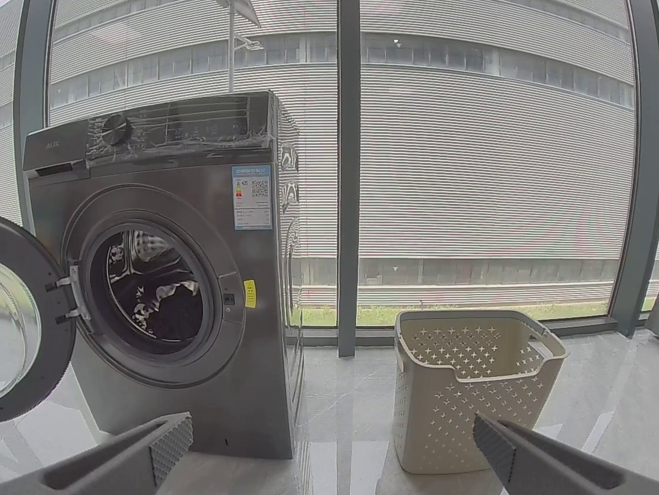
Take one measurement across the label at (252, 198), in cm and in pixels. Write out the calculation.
True size ≈ 10.8 cm
Edge pixels: (251, 165), (253, 229)
Apparent size = √((253 - 251)² + (229 - 165)²) = 64 px
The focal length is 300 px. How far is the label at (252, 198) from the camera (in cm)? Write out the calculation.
Distance = focal length · true size / apparent size = 300 · 10.8 / 64 = 50.6 cm
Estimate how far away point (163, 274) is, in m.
0.607
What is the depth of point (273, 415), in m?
0.633
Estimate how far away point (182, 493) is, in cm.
57.2
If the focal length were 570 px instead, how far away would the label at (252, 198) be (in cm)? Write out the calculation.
Distance = focal length · true size / apparent size = 570 · 10.8 / 64 = 96.2 cm
